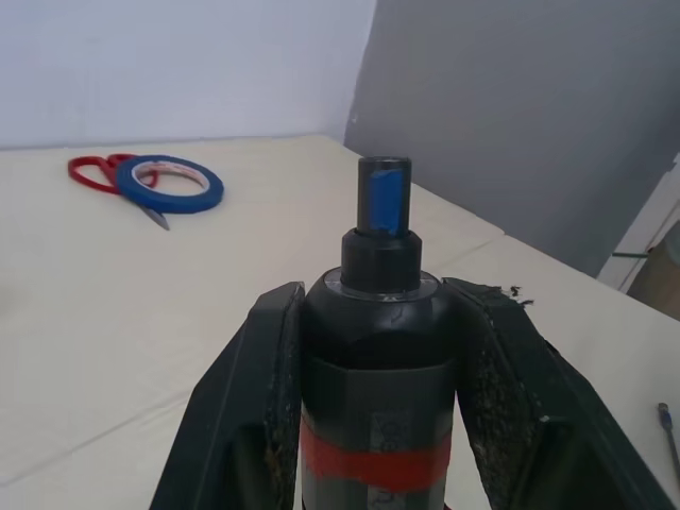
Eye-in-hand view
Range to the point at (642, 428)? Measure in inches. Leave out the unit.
12.0
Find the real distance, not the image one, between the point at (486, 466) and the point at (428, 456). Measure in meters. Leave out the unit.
0.014
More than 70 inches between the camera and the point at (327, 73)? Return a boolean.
false
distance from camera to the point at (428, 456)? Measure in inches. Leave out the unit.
3.3
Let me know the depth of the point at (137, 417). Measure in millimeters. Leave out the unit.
222
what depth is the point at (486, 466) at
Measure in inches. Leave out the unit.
2.9
